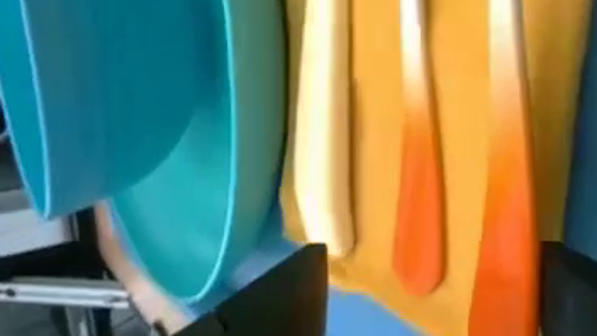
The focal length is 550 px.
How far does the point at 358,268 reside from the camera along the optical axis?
0.180 meters

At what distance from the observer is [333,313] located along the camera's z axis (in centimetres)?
21.6

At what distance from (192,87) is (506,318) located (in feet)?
0.528

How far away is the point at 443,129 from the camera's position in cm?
13.8

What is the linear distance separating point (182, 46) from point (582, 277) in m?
0.177

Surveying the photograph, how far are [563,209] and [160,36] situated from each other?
6.16 inches

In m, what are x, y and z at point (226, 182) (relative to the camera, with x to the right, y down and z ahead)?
(-0.033, 0.007, 0.265)

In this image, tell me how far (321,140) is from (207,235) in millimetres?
122

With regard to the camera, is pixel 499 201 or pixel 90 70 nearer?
pixel 499 201

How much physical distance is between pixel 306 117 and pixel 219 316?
0.353 feet

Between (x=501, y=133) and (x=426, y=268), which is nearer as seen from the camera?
(x=501, y=133)

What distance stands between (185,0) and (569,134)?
0.162 meters

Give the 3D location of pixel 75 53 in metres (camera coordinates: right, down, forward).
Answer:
(-0.071, -0.037, 0.187)

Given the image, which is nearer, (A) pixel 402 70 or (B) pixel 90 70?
(A) pixel 402 70

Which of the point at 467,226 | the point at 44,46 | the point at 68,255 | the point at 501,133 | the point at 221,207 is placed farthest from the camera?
the point at 68,255

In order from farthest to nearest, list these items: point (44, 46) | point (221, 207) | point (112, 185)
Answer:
1. point (221, 207)
2. point (112, 185)
3. point (44, 46)

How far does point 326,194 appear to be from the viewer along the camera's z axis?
17.3cm

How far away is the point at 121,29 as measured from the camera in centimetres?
19.8

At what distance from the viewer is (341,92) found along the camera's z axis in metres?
0.169

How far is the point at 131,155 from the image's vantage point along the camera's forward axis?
0.222m

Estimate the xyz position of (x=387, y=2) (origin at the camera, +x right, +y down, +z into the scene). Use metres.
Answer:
(0.024, -0.045, 0.147)

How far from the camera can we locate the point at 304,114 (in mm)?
176

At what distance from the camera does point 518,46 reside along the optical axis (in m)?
0.104
